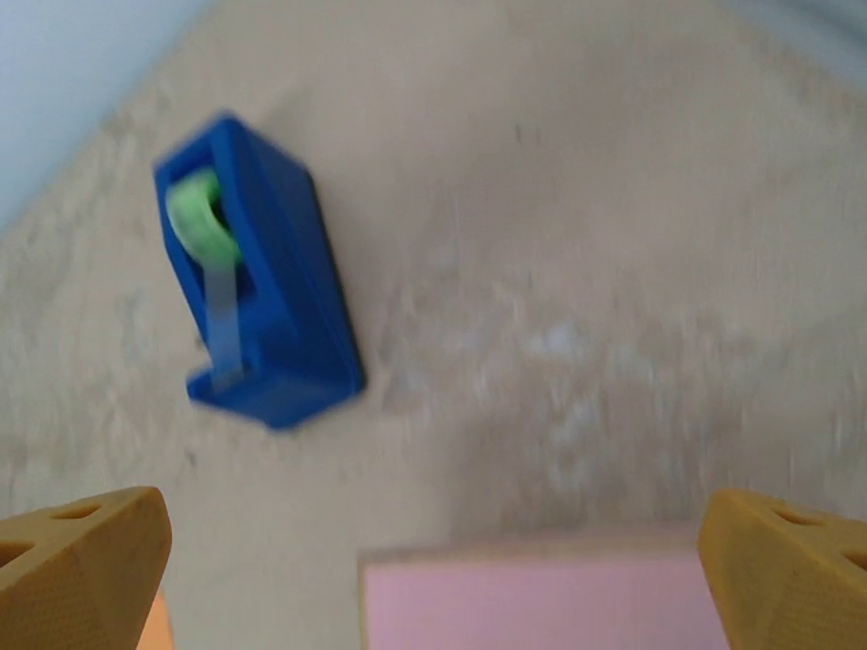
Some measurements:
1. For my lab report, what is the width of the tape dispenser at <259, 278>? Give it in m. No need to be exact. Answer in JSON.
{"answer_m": 0.08}
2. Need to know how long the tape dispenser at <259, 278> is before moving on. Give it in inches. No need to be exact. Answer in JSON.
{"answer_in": 6}
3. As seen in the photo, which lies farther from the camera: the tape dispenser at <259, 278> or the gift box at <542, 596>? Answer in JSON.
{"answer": "tape dispenser"}
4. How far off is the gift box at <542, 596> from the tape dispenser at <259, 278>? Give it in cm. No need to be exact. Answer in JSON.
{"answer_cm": 18}
